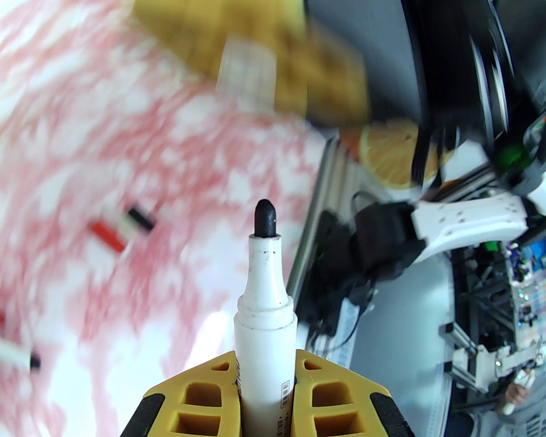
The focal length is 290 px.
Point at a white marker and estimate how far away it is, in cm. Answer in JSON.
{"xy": [266, 321], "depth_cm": 5.8}
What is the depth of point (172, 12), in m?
0.04
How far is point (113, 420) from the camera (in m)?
0.17
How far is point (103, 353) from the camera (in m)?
0.20
